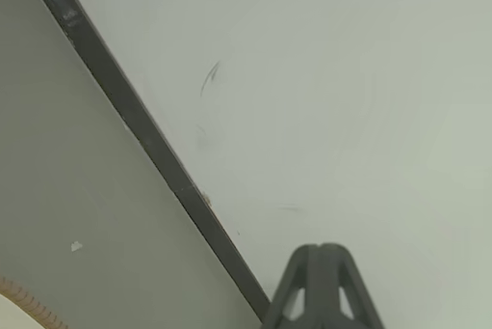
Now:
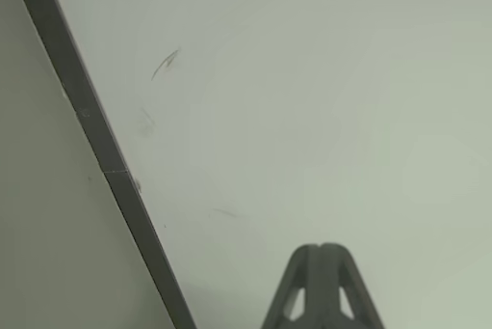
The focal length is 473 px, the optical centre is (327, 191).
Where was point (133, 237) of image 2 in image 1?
[211, 249]
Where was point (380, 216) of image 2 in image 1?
[445, 187]
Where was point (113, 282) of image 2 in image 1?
[200, 293]
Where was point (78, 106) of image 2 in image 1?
[139, 135]
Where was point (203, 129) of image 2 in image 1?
[256, 134]
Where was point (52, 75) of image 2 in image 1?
[111, 111]
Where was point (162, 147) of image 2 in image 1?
[221, 158]
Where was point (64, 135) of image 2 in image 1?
[132, 164]
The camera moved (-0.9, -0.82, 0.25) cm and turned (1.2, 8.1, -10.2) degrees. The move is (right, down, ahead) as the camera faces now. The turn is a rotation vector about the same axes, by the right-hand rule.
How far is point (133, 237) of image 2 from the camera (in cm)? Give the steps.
In image 1: (211, 249)
Lens distortion: small
Corrected for the turn = (211, 249) rotated by (-1.2, -8.1, 10.2) degrees = (127, 233)
Disparity in x = 127 - 133 = -6 px, too small to triangulate
Depth ≈ 84.0 cm
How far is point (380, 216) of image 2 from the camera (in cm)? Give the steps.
In image 1: (445, 187)
Lens distortion: small
Corrected for the turn = (445, 187) rotated by (-1.2, -8.1, 10.2) degrees = (374, 211)
Disparity in x = 374 - 380 = -6 px, too small to triangulate
Depth ≈ 76.6 cm
